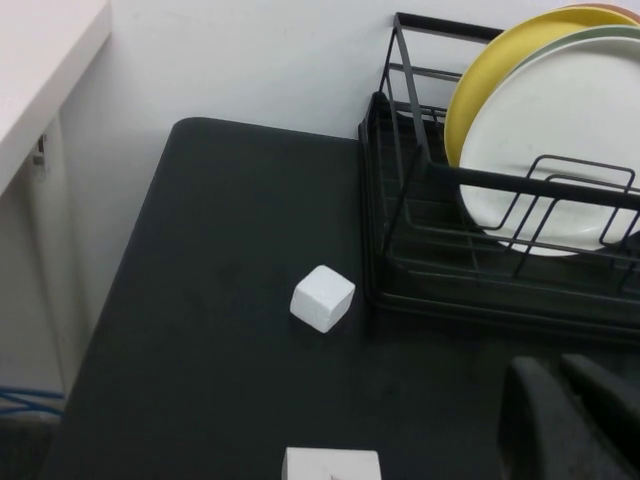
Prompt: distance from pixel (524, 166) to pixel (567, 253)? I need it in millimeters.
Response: The direct distance between pixel (524, 166) and pixel (567, 253) works out to 90 mm.

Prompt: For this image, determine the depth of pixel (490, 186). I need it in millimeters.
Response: The depth at pixel (490, 186) is 415 mm.

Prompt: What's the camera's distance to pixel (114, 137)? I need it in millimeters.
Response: Pixel (114, 137) has a depth from the camera of 745 mm.

